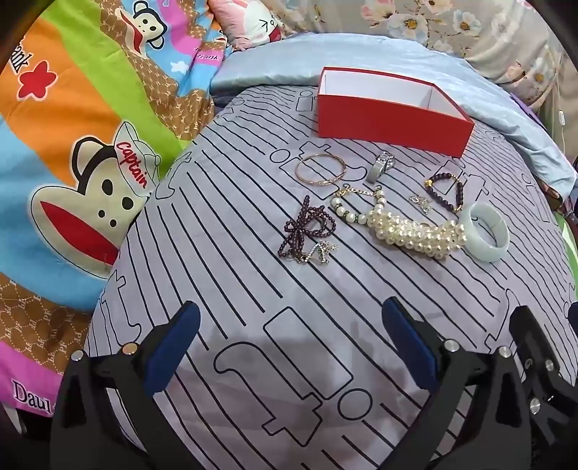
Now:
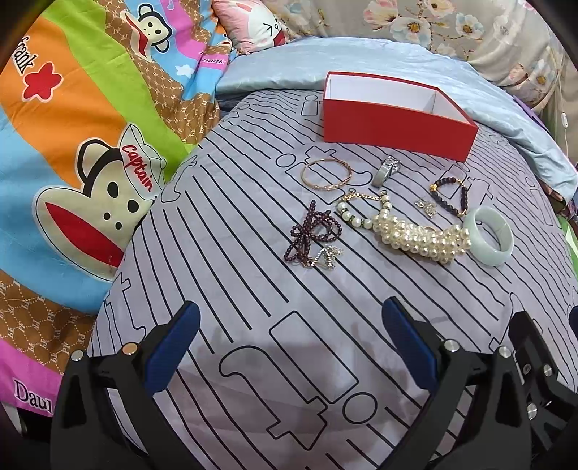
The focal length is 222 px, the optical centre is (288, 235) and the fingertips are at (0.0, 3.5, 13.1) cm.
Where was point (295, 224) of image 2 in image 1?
[289, 219]
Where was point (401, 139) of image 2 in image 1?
[396, 134]
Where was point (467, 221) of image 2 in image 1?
[463, 217]
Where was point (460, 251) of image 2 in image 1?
[455, 247]
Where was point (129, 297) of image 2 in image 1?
[125, 294]
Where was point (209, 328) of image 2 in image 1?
[204, 325]
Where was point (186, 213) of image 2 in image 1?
[180, 209]
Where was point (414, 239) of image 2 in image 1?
[409, 235]
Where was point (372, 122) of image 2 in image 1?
[364, 117]
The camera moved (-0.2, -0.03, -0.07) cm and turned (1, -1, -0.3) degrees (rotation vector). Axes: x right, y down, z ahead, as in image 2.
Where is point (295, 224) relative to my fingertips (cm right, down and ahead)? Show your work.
Same point in image 1: (289, 219)
Lens distortion: small
With the camera's turn undone = (289, 219) rotated by (-1, 1, 0.3) degrees = (293, 223)
Shift in x = 293 − 295 = -2 px, too small to triangulate
Depth ≈ 21.5 cm
Right of the camera = (x − centre x) × depth / focal length = (295 − 288) × 21.5 / 222 = 0.7 cm
Down from the camera = (y − centre y) × depth / focal length = (224 − 235) × 21.5 / 222 = -1.1 cm
From the fingertips = (right, down, depth) − fingertips = (0.7, -1.1, 21.5) − (0.0, 3.5, 13.1) = (0.7, -4.6, 8.4) cm
Between the fingers? no
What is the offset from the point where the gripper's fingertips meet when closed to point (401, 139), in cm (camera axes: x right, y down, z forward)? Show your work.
Same point in image 1: (396, 134)
Lens distortion: too large to triangulate
Depth ≈ 25.3 cm
Right of the camera ≈ 15.2 cm
Down from the camera ≈ -13.0 cm
From the fingertips = (right, down, depth) − fingertips = (15.2, -13.0, 25.3) − (0.0, 3.5, 13.1) = (15.2, -16.5, 12.2) cm
Between the fingers? no
